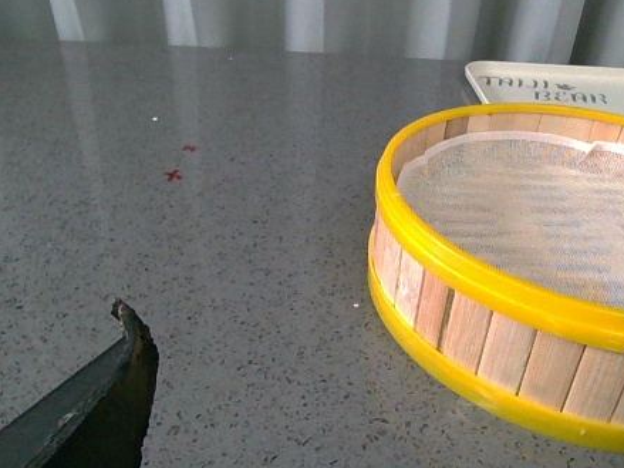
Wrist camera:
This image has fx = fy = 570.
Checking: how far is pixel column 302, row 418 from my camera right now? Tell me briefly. Pixel column 302, row 418 has a depth from the camera of 237mm.
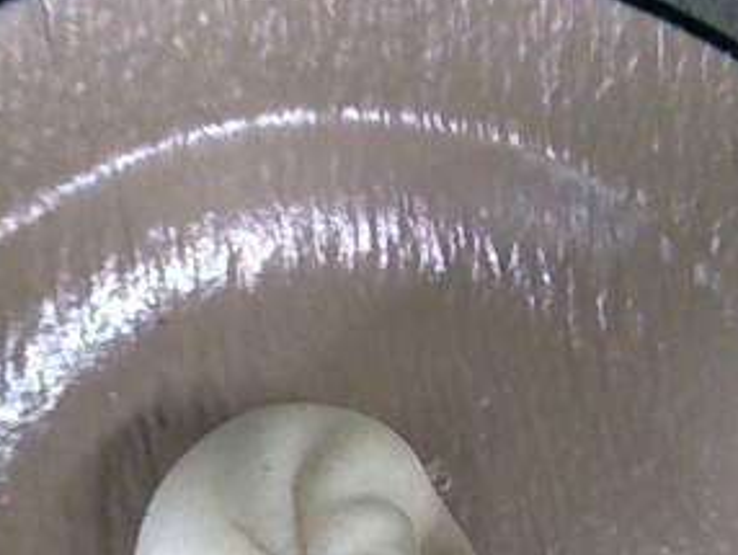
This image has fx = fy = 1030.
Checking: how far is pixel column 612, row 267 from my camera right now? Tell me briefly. Pixel column 612, row 267 has a depth from the camera of 168mm.
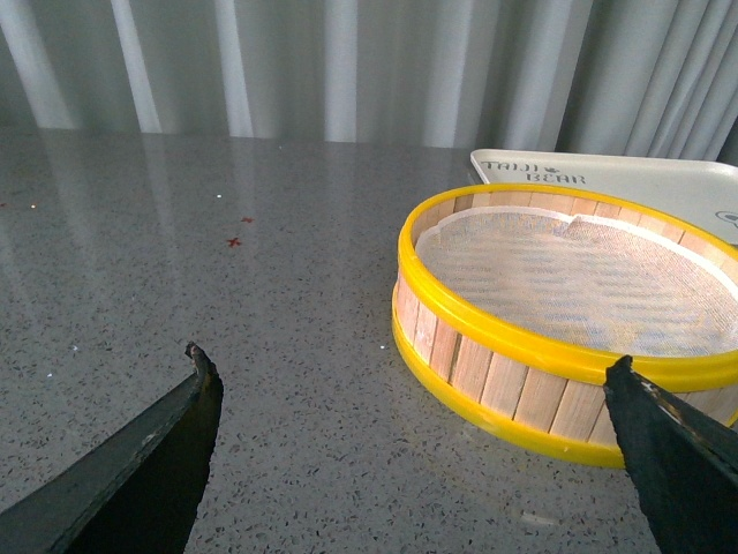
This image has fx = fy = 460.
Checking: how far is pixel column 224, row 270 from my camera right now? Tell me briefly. Pixel column 224, row 270 has a depth from the camera of 369mm.
